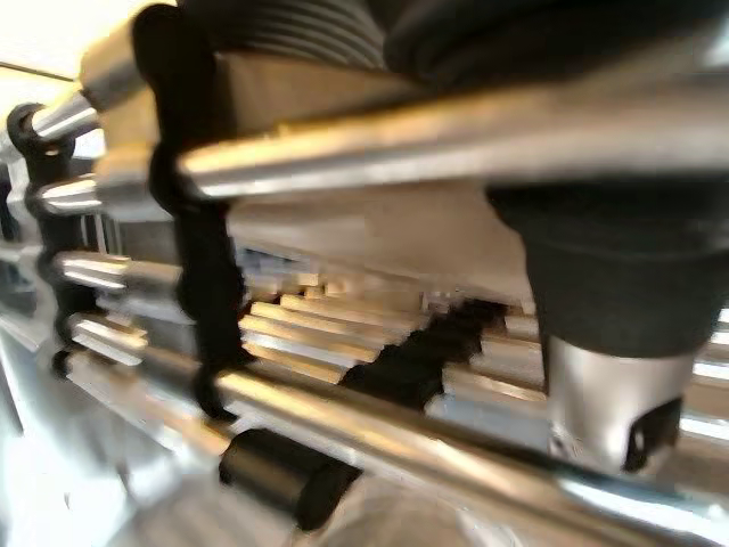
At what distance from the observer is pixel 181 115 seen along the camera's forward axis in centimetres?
7.0

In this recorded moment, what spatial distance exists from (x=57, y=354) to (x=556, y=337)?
0.167 m

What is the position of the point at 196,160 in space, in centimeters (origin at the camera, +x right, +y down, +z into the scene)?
(-3.4, -2.6, 6.8)

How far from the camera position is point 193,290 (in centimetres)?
7.8

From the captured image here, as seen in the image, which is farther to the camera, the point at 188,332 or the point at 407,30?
the point at 188,332

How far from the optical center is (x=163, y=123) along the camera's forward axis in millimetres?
68

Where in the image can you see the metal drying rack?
(376,439)

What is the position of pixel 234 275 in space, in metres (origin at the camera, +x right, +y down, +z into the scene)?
(-0.033, -0.004, 0.085)

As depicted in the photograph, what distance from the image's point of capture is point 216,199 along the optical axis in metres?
0.073

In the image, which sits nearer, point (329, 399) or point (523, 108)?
point (523, 108)

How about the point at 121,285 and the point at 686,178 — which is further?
the point at 121,285

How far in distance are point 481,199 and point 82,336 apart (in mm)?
137

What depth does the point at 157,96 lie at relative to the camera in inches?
2.63

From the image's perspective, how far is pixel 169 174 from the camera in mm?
71

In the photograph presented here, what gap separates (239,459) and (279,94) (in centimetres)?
7.5

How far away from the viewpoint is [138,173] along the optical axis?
6.8cm

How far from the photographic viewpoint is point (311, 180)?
0.196 ft

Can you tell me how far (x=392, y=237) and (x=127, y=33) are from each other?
0.225 ft
